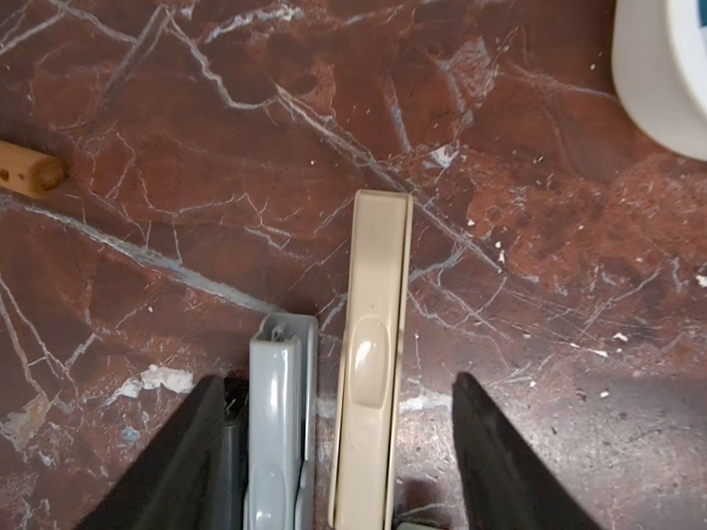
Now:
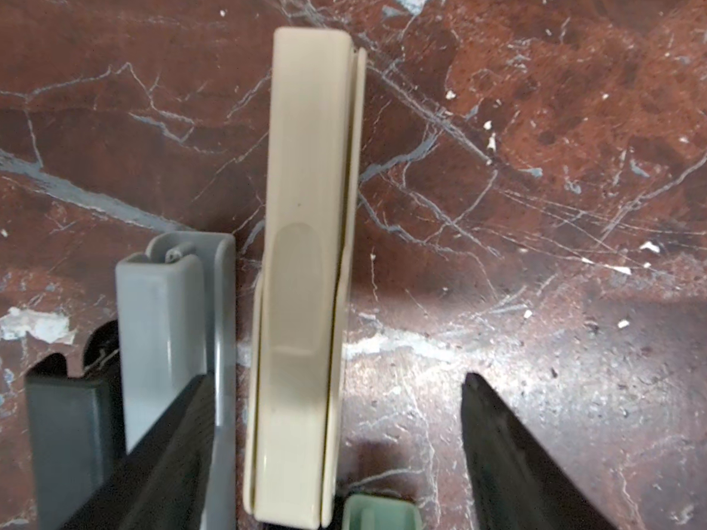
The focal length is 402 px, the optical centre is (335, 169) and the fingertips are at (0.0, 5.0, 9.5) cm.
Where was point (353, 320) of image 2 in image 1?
[403, 384]
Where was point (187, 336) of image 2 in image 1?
[293, 395]
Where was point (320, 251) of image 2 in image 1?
[386, 338]
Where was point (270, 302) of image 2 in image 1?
[352, 372]
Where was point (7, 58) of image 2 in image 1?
[162, 187]
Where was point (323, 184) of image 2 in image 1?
[389, 293]
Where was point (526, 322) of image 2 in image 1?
[532, 390]
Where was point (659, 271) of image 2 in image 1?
[628, 355]
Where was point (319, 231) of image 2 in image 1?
[385, 324]
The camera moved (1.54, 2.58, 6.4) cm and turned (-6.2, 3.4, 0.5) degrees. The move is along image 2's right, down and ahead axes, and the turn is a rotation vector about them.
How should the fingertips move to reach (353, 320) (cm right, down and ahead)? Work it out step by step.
In image 1: (403, 384)
Lens distortion: small
Without the rotation = (403, 384) rotated by (6.2, -3.4, -0.5) degrees = (378, 329)
Shift in x = 378 − 353 = 25 px
Pixels from centre = 378 − 335 = 43 px
Depth = (focal length × move right − pixels from centre × move ahead) ÷ shift = (402 × 1.54 − 43 × 6.4) ÷ 25 = (619.08 − 275.2) ÷ 25 = 343.88 ÷ 25 = 13.8 cm
Right of the camera ≈ 0.6 cm
Down from the camera ≈ 4.9 cm
From the fingertips = (right, down, depth) − fingertips = (0.6, 4.9, 13.8) − (0.0, 5.0, 9.5) = (0.6, -0.1, 4.3) cm
Would closing now pinch that exact spot? no
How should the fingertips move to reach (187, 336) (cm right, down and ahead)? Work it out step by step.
In image 1: (293, 395)
Lens distortion: small
Without the rotation = (293, 395) rotated by (6.2, -3.4, -0.5) degrees = (273, 343)
Shift in x = 273 − 187 = 86 px
Pixels from centre = 273 − 335 = -62 px
Depth = (focal length × move right − pixels from centre × move ahead) ÷ shift = (402 × 1.54 − (-62) × 6.4) ÷ 86 = (619.08 − (-396.8)) ÷ 86 = 1015.88 ÷ 86 = 11.8 cm
Right of the camera ≈ -4.4 cm
Down from the camera ≈ 4.6 cm
From the fingertips = (right, down, depth) − fingertips = (-4.4, 4.6, 11.8) − (0.0, 5.0, 9.5) = (-4.4, -0.4, 2.3) cm
Would closing now pinch that exact spot? no
